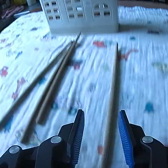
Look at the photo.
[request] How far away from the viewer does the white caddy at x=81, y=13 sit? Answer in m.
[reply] Around 0.293 metres.
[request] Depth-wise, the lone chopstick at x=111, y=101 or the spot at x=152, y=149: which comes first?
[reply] The spot at x=152, y=149 is nearer the lens.
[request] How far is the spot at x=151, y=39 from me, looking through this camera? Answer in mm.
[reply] The spot at x=151, y=39 sits about 278 millimetres away.
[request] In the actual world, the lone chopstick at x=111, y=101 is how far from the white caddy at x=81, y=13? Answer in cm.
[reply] roughly 21.8 centimetres
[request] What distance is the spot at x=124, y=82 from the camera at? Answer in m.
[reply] 0.209 metres from the camera.
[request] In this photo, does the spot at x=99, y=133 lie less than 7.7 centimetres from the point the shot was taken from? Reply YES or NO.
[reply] NO
